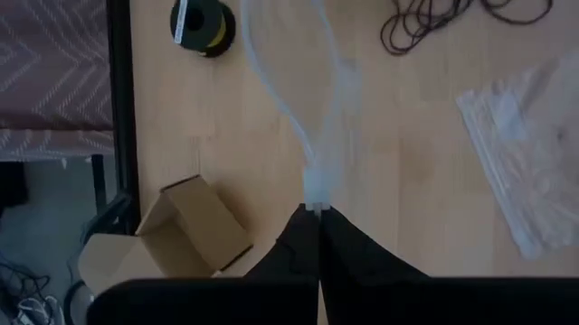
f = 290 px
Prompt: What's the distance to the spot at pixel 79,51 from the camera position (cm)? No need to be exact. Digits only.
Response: 95

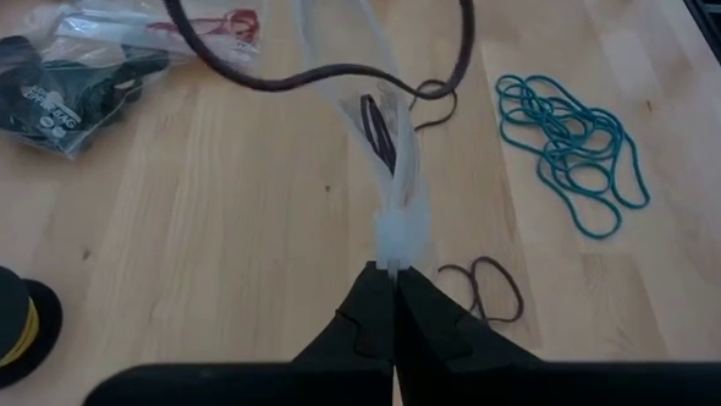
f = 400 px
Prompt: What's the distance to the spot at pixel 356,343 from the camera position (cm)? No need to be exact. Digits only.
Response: 6

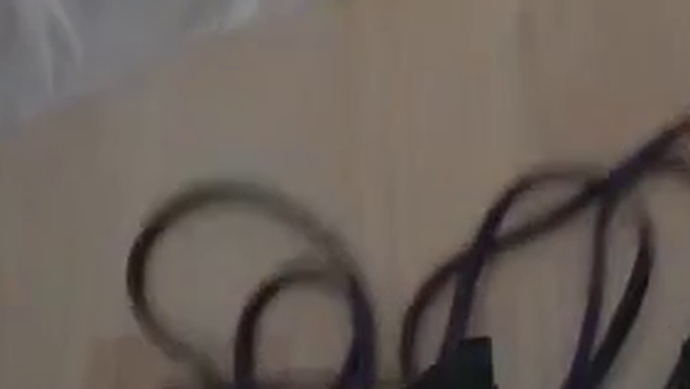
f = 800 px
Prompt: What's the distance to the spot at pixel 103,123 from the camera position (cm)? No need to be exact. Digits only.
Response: 19

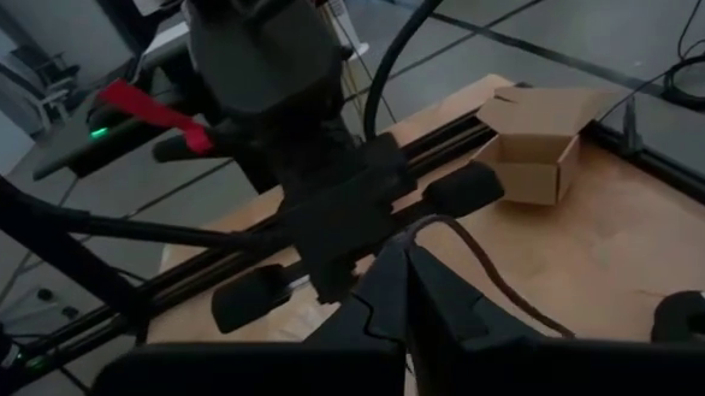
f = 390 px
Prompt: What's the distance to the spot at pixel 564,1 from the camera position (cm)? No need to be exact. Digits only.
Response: 248

